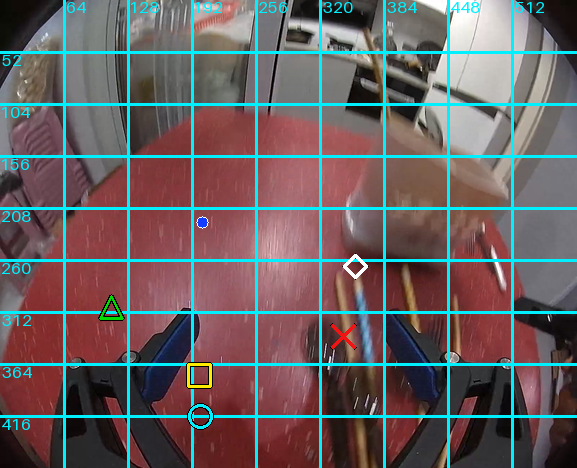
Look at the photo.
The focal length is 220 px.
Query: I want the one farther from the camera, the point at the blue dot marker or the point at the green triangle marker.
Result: point at the blue dot marker
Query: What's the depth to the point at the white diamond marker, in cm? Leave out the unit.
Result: 22.4
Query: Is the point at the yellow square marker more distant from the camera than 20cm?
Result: No
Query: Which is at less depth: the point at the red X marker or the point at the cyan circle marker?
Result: point at the cyan circle marker
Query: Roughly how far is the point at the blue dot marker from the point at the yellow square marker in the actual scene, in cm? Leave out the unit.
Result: 15.6
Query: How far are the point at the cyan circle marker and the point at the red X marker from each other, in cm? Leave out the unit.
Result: 13.2
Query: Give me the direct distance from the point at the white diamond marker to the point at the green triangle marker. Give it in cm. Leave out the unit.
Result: 24.7
